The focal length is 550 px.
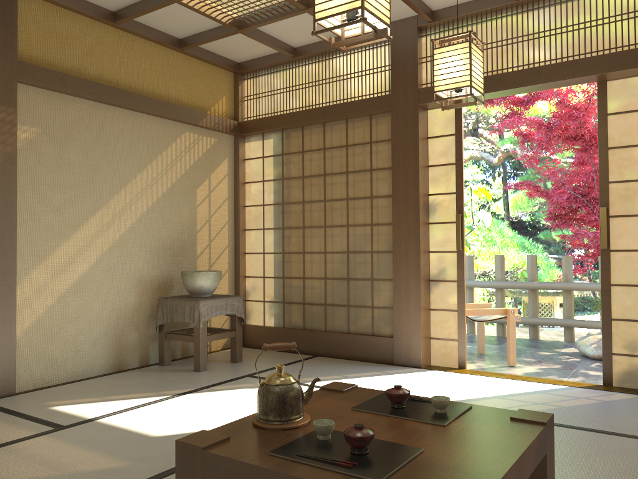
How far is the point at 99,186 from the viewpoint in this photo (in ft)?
14.9

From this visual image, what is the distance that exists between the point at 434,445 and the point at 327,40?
1.54m

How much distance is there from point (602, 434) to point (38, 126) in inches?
166

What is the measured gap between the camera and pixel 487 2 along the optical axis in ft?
14.4

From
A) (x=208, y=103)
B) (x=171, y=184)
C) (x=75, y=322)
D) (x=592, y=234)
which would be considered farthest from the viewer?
(x=592, y=234)

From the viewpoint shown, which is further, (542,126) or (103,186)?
(542,126)

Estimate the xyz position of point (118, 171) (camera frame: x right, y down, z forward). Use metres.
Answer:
(-1.70, -0.57, 4.68)

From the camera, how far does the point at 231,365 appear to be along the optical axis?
188 inches

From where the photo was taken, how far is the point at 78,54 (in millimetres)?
4404

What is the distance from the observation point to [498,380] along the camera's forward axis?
4.18m

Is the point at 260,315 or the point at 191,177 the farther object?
the point at 260,315

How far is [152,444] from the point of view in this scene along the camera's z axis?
283 centimetres

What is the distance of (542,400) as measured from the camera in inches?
142

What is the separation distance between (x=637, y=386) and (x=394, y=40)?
3328mm

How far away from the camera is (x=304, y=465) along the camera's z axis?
1655 mm

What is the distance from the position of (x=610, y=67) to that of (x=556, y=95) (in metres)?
2.36

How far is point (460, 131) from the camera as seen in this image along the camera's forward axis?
184 inches

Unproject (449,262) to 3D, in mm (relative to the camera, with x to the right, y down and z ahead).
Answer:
(1116, 194, 4725)

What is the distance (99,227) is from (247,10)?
2.14 meters

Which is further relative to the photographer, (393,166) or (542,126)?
(542,126)

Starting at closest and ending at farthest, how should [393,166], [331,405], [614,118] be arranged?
[331,405]
[614,118]
[393,166]

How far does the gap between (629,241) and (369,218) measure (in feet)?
6.84

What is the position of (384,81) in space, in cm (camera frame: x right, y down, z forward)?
(59, -142, 498)
